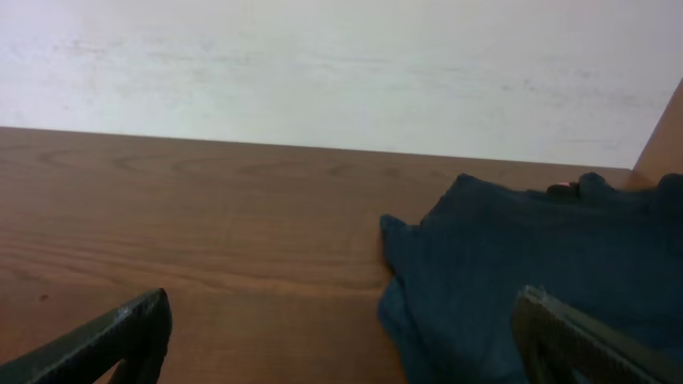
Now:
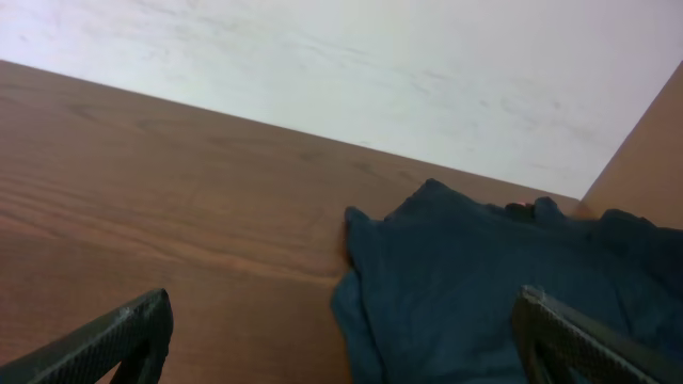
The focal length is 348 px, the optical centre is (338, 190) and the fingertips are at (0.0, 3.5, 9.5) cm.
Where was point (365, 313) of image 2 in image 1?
[413, 320]
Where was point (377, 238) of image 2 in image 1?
[413, 243]
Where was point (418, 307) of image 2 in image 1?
[465, 309]
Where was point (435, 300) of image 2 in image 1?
[482, 299]
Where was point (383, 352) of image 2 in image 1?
[436, 359]
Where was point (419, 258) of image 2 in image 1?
[461, 258]
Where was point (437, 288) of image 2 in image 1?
[482, 286]
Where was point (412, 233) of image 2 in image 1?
[450, 232]
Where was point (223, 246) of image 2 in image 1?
[267, 272]
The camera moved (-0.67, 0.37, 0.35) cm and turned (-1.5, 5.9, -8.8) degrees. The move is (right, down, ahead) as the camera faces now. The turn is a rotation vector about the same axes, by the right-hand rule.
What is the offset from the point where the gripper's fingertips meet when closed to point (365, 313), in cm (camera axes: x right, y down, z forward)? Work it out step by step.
In image 1: (413, 320)
Lens distortion: small
Without the rotation = (413, 320) rotated by (1.5, -5.9, 8.8) degrees = (356, 315)
Shift in x = 356 - 365 = -9 px, too small to triangulate
Depth ≈ 28.5 cm
Right of the camera = (x - centre x) · depth / focal length = (365 - 338) · 28.5 / 348 = 2.2 cm
Down from the camera = (y - centre y) · depth / focal length = (313 - 190) · 28.5 / 348 = 10.1 cm
From the fingertips = (right, down, depth) - fingertips = (2.2, 10.1, 28.5) - (0.0, 3.5, 9.5) = (2.2, 6.6, 19.0) cm
Between the fingers? no
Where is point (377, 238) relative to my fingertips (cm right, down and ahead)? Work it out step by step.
In image 1: (413, 243)
Lens distortion: small
Without the rotation = (413, 243) rotated by (1.5, -5.9, 8.8) degrees = (368, 241)
Shift in x = 368 - 377 = -9 px, too small to triangulate
Depth ≈ 33.1 cm
Right of the camera = (x - centre x) · depth / focal length = (377 - 338) · 33.1 / 348 = 3.7 cm
Down from the camera = (y - centre y) · depth / focal length = (238 - 190) · 33.1 / 348 = 4.6 cm
From the fingertips = (right, down, depth) - fingertips = (3.7, 4.6, 33.1) - (0.0, 3.5, 9.5) = (3.7, 1.1, 23.6) cm
Between the fingers? no
